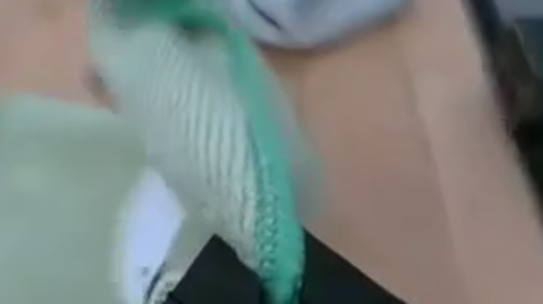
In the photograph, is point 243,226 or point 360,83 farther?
point 360,83

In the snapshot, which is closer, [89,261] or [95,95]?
[89,261]

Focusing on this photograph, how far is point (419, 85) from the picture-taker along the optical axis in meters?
0.387

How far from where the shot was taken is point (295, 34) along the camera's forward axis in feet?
1.298

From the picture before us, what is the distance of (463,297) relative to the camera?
311 millimetres

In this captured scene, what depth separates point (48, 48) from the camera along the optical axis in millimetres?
423

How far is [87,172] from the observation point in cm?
36.1

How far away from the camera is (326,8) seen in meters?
0.406

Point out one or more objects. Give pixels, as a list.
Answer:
- towel (202,121)

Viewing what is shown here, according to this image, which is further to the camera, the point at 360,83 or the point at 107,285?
the point at 360,83

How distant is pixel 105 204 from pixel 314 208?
11.5 centimetres

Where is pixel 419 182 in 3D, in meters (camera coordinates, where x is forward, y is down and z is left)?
(0.349, 0.016, -0.077)

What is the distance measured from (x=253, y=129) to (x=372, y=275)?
22.5cm

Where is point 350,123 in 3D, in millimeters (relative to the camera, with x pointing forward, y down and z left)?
(374, -17, -44)

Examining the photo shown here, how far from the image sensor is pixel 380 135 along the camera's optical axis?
36.8 cm

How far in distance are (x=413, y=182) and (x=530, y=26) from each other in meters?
0.098

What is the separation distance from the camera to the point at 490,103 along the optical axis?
0.378 meters

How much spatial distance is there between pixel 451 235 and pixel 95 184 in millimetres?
192
